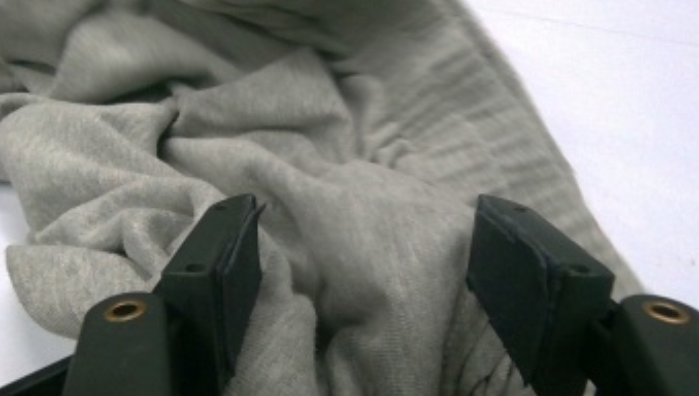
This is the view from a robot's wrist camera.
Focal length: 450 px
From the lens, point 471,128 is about 18 centimetres away.
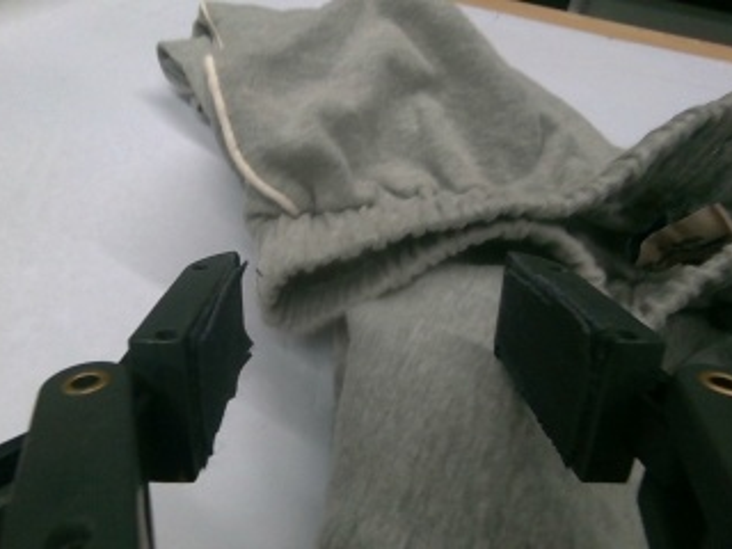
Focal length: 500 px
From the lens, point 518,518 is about 9 centimetres away.
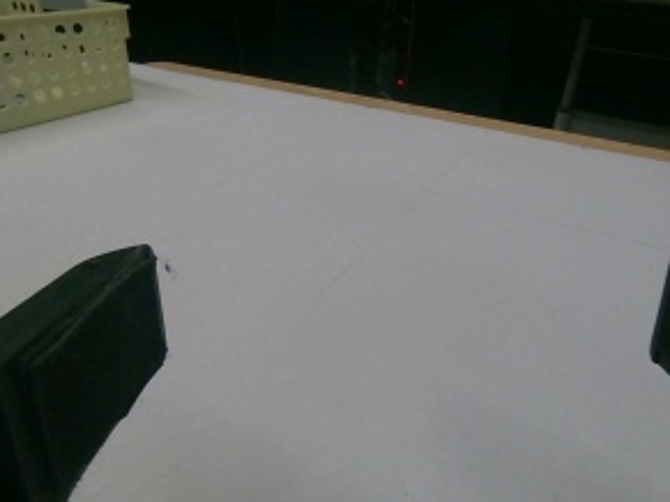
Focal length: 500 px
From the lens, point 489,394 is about 18 centimetres away.
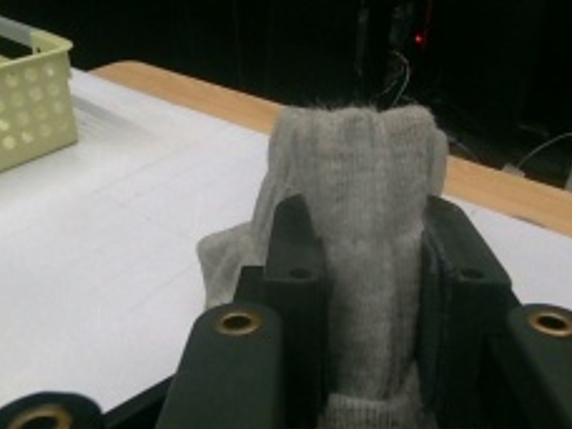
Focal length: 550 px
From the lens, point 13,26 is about 49 centimetres away.
